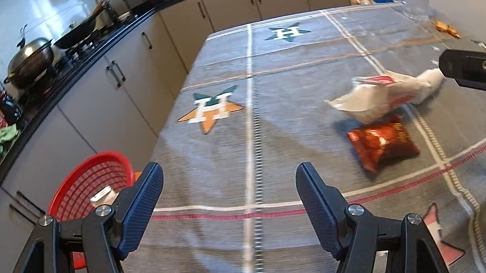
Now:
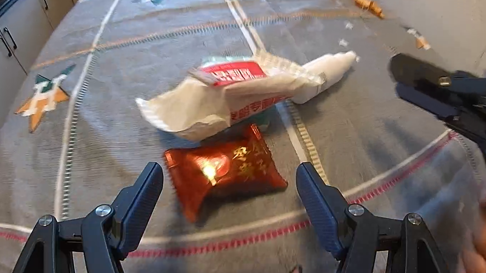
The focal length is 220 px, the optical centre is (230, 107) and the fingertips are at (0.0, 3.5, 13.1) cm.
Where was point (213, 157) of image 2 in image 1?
[382, 130]
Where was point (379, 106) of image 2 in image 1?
[466, 103]
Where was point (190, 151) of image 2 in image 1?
[367, 128]
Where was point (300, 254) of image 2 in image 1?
[434, 195]
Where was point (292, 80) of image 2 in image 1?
[416, 84]
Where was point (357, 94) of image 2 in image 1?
[452, 96]
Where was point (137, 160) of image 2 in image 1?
[322, 144]
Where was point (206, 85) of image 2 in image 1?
[375, 85]
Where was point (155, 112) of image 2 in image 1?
[340, 107]
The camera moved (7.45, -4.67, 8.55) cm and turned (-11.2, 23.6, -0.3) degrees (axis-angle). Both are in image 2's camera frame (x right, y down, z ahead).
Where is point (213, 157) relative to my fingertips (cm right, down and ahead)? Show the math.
Same point in image 1: (382, 130)
Lens distortion: large, but it mostly cancels out here
Without the rotation = (382, 130) rotated by (11.2, -23.6, 0.3) degrees = (273, 87)
Parallax in y = 87 − 157 = -70 px
Pixels from centre = 87 − 107 = -20 px
Depth = (focal length × move down − pixels from centre × move ahead) / parallax = (220 × (-4.67) − (-20) × 8.55) / (-70) = (-1027.4 − (-171)) / (-70) = -856.4 / (-70) = 12.2 cm
Right of the camera = (x − centre x) × depth / focal length = (213 − 230) × 12.2 / 220 = -0.9 cm
Down from the camera = (y − centre y) × depth / focal length = (157 − 107) × 12.2 / 220 = 2.8 cm
From the fingertips = (right, down, depth) − fingertips = (-0.9, 2.8, 12.2) − (0.0, 3.5, 13.1) = (-0.9, -0.7, -0.9) cm
Would closing now pinch that exact spot? yes
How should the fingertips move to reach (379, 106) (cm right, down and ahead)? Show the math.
Same point in image 1: (466, 103)
Lens distortion: too large to triangulate
Estimated depth ≈ 19.1 cm
Right of the camera ≈ 15.5 cm
Down from the camera ≈ -0.1 cm
From the fingertips = (right, down, depth) − fingertips = (15.5, -0.1, 19.1) − (0.0, 3.5, 13.1) = (15.5, -3.6, 6.0) cm
Would closing now pinch that exact spot? no
